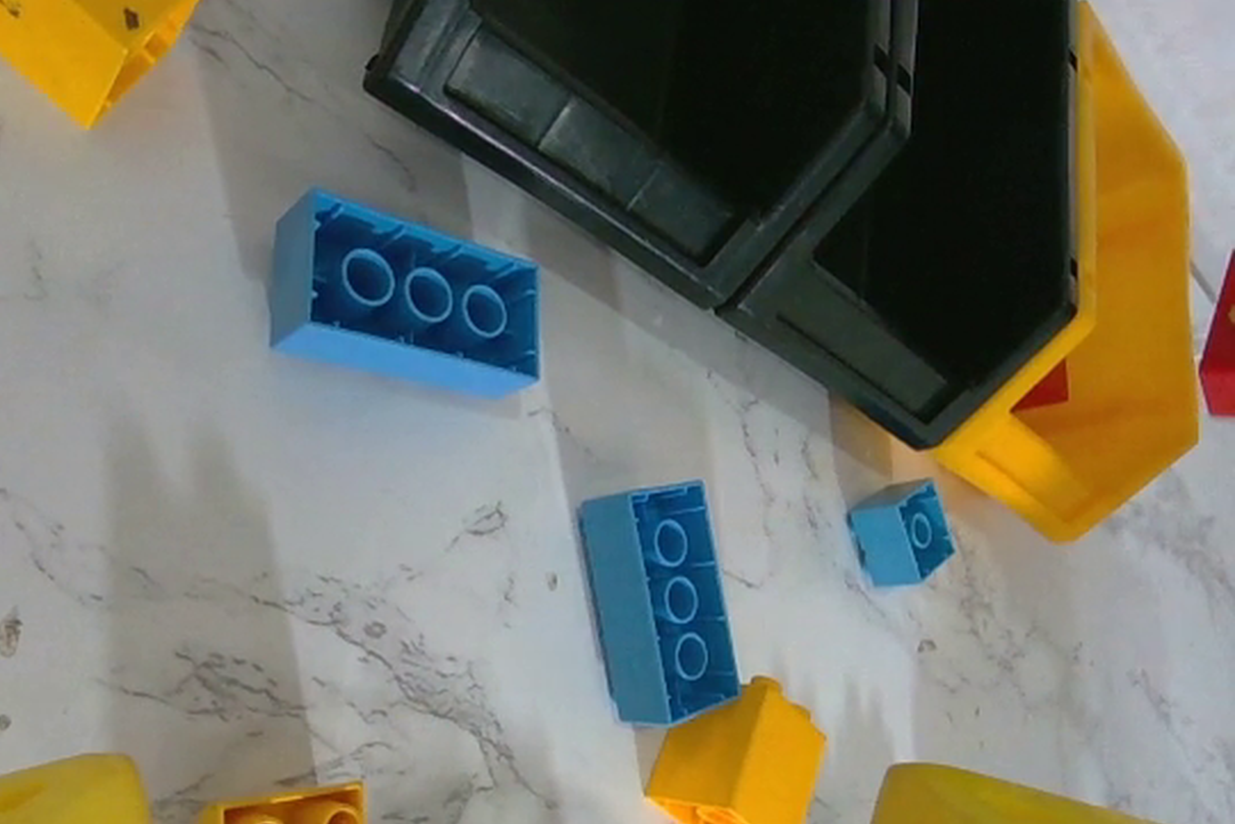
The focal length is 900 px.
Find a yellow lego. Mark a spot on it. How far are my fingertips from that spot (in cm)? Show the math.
Where the fingertips would meet: pixel (510, 806), depth ≈ 9.5 cm
Yellow lego: pixel (736, 772), depth ≈ 24.2 cm
Ahead = object depth - fingertip depth = 24.2 - 9.5 = 14.7 cm
Right of the fingertips ≈ 6.3 cm
Down from the fingertips ≈ 3.7 cm
Total distance = sqrt(ahead^2 + right^2 + down^2) = sqrt(14.7^2 + 6.3^2 + 3.7^2) = 16.4 cm
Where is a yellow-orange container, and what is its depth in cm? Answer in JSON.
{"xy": [1064, 462], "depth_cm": 36.5}
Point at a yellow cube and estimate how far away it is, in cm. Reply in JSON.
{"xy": [81, 39], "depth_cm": 16.5}
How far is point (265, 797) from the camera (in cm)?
17.5
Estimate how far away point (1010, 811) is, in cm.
7.8
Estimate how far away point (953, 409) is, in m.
0.32
